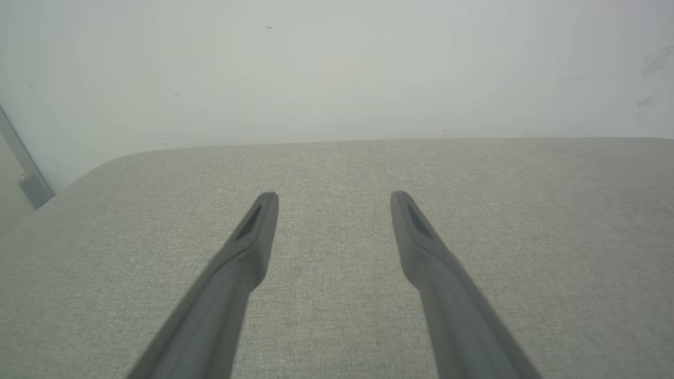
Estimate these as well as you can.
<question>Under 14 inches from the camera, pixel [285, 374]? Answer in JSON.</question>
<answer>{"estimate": true}</answer>
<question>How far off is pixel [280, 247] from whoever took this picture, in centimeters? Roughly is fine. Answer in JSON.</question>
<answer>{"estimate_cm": 27}</answer>
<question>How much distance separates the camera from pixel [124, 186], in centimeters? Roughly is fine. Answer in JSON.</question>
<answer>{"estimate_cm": 38}</answer>
